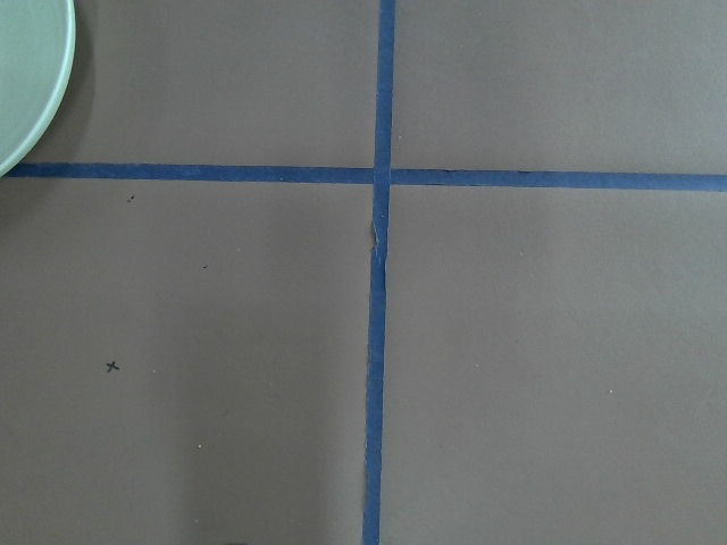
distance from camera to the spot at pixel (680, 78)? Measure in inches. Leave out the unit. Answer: 13.0
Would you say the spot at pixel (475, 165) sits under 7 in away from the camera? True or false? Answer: False.
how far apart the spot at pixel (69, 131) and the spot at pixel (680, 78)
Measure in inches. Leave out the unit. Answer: 15.5
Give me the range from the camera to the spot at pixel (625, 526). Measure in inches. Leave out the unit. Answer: 12.6
